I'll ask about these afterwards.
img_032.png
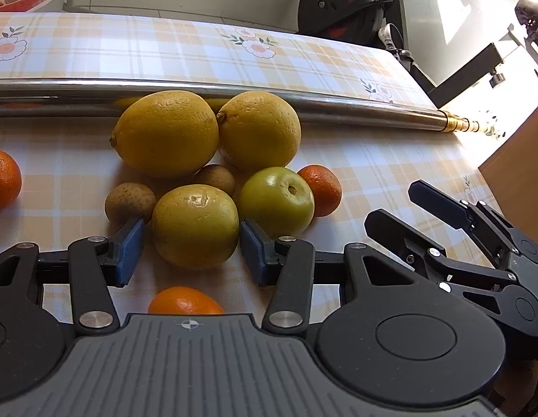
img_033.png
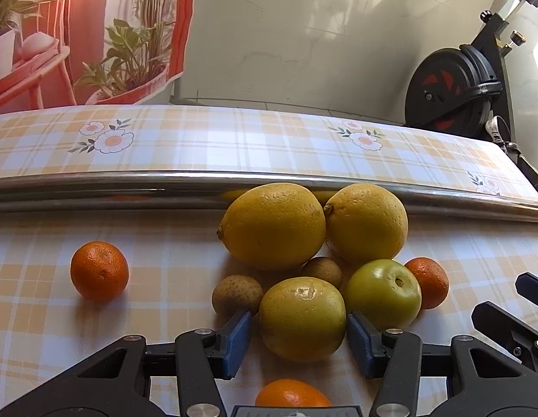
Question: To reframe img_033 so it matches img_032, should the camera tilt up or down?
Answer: down

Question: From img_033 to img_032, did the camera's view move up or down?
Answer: down

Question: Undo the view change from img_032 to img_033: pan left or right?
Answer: right

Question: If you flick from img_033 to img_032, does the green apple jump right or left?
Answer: left

